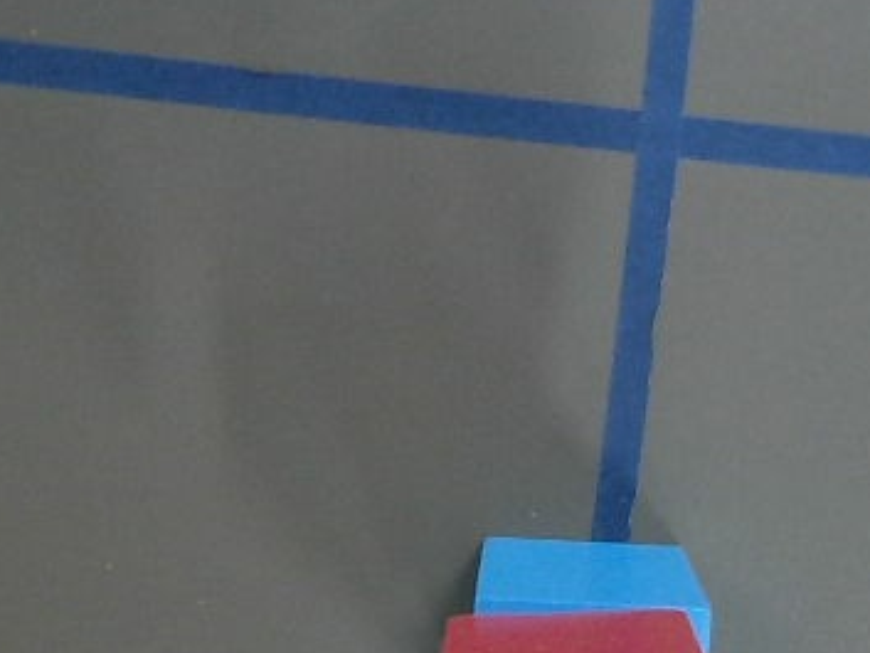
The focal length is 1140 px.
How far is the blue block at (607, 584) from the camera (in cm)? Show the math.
True span: about 5.3 cm
Edge pixels: (482, 563), (708, 602)
Span in the image = sqrt((708 - 482)^2 + (602 - 563)^2) = 229 px
Distance from the camera = focal length * true span / span in the image = 1140 * 5.3 / 229 = 26.4 cm
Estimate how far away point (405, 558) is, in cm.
27.4
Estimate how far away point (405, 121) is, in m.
0.264
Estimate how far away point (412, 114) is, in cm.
26.4
